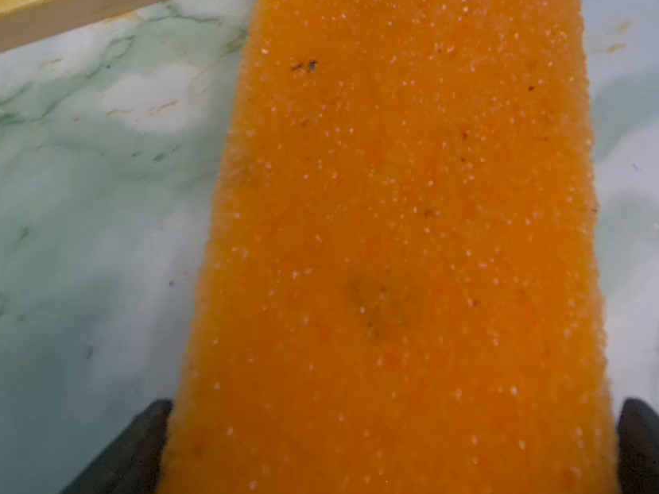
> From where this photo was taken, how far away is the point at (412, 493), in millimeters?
Looks like 80 millimeters.
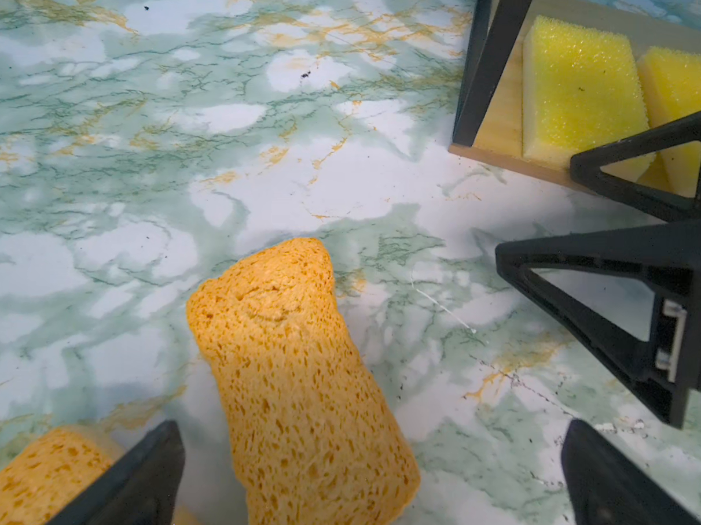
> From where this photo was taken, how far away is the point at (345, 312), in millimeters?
Looks like 199 millimeters.
